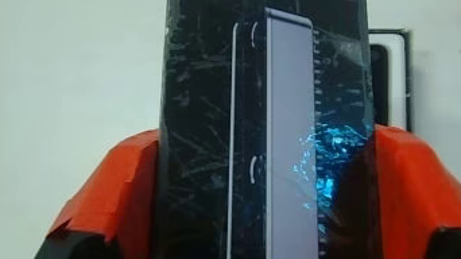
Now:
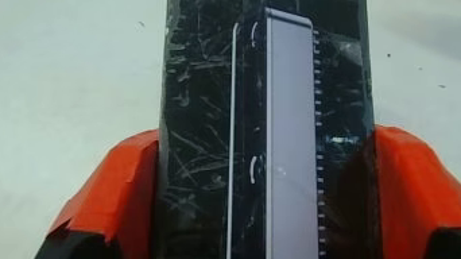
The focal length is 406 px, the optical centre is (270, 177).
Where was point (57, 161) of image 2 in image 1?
hidden
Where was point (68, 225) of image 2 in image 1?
on the gripper
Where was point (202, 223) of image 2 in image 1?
moved
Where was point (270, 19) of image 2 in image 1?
moved
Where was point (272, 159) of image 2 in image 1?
moved
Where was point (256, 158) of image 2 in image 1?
moved
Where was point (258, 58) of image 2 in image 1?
moved
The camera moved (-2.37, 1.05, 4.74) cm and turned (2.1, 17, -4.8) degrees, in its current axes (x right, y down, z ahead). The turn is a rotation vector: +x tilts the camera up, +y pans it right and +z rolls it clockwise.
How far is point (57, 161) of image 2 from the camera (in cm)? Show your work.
In image 1: hidden, so can't triangulate
Estimated depth ≈ 19.4 cm
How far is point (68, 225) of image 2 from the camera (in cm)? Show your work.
In image 1: it moves with the camera, so can't triangulate
Estimated depth ≈ 8.4 cm
